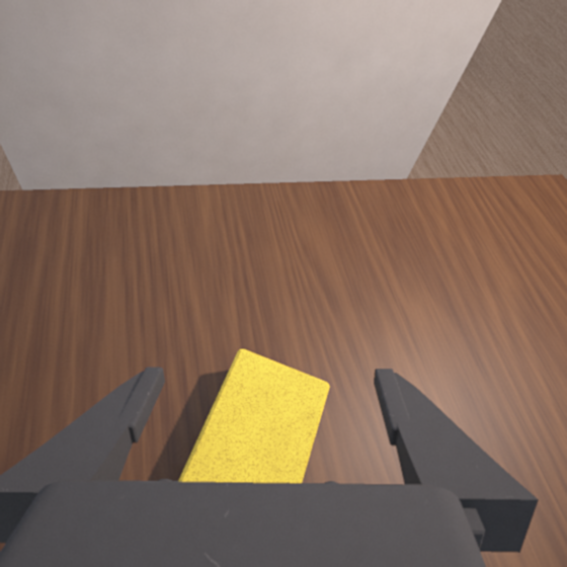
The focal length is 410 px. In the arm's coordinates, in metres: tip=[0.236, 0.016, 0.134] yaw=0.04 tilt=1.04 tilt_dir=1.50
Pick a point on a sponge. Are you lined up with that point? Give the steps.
Sponge: at (258, 424)
Where the gripper would land if lowered straight down: (243, 445)
Error right in the picture ≈ 0.007 m
Error up in the picture ≈ 0.012 m
Picture right, in the arm's axes = (cos(yaw), sin(yaw)) = (cos(0.04), sin(0.04)) = (0.999, 0.040)
Picture up, in the arm's axes = (-sin(yaw), cos(yaw)) = (-0.040, 0.999)
Move = error right * picture right + error up * picture up = 0.007 * (0.999, 0.040) + 0.012 * (-0.040, 0.999) = (0.007, 0.012) m
Goal = tip + move = (0.236, 0.016) + (0.007, 0.012) = (0.243, 0.028) m
Distance to move = sqrt(0.007^2 + 0.012^2) = 0.014 m
Lined up (within 0.02 m)? 0.014 < 0.02, so yes
